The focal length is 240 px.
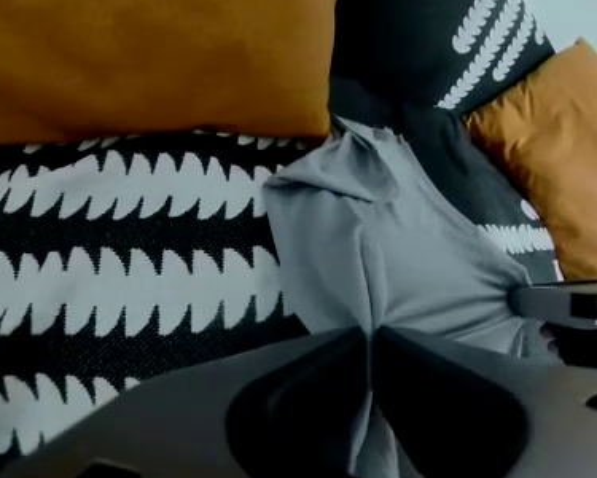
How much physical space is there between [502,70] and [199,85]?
1.719ft

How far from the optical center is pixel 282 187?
164 millimetres

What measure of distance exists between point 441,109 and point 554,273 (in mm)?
371

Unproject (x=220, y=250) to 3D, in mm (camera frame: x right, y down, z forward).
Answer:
(-48, 8, 152)

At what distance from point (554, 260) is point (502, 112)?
12.18 inches

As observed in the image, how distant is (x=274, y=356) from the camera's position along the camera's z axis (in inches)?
3.66

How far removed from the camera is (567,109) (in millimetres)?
224

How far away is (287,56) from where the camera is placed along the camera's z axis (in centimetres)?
14.1

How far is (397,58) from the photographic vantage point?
27.3 cm

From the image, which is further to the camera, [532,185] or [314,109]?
[532,185]

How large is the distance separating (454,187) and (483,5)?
1.017ft

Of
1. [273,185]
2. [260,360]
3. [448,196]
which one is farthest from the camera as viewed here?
[448,196]

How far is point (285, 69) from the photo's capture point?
148 millimetres

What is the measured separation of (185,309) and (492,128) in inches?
21.22

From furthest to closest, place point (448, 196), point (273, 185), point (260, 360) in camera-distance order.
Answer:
point (448, 196) > point (273, 185) > point (260, 360)

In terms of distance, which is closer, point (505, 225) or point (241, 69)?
point (241, 69)

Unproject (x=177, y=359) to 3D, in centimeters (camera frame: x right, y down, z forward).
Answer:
(-6.5, 6.3, 12.3)

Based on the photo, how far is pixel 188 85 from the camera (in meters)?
0.132

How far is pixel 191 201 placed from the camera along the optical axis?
15.6cm

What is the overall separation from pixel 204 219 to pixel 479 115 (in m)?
0.520

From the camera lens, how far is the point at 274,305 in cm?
15.0

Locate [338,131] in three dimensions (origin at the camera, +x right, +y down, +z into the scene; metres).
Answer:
(0.032, -0.095, 0.199)

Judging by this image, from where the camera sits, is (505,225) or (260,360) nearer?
(260,360)
